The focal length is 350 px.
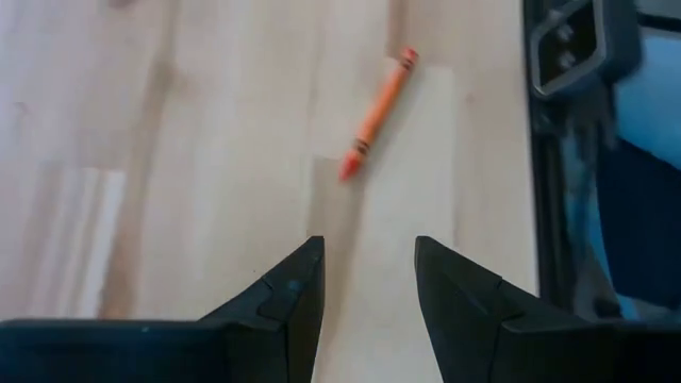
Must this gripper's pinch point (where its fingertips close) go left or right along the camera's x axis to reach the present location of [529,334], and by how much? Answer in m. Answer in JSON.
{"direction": "right", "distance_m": 0.019}

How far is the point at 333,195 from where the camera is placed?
18.9 centimetres

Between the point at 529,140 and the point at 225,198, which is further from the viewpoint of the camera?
the point at 529,140

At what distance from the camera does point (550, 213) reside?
20.7 centimetres

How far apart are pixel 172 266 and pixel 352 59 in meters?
0.153

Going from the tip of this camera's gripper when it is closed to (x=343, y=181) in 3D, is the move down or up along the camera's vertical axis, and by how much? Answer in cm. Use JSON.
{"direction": "up", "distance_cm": 2.6}

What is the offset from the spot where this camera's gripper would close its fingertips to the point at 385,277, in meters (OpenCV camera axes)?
(0.013, 0.025, 0.074)

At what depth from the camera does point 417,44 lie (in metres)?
0.219

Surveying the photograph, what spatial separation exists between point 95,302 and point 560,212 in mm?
255

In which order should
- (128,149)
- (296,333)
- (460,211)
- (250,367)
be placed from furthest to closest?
1. (460,211)
2. (128,149)
3. (296,333)
4. (250,367)

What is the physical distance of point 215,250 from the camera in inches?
6.80

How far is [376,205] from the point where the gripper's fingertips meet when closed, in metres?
0.083

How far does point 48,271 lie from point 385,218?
166 millimetres

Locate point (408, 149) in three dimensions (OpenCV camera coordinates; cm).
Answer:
(3.8, -2.6, 20.2)

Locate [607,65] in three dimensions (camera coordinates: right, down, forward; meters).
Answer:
(0.134, -0.065, 0.173)

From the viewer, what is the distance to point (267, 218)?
0.180 m

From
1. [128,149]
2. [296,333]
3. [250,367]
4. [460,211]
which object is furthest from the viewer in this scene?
[460,211]

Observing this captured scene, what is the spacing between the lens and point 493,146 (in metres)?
0.212

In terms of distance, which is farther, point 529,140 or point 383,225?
point 529,140

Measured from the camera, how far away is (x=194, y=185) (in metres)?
0.178

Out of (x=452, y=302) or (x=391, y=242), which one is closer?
(x=452, y=302)

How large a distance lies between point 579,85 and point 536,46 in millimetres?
44

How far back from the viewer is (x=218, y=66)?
19.4cm

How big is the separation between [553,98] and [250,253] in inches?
7.70

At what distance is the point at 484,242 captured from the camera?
7.76 inches

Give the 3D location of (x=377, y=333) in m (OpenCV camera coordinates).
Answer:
(0.018, 0.071, 0.177)

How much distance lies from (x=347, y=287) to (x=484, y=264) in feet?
0.261
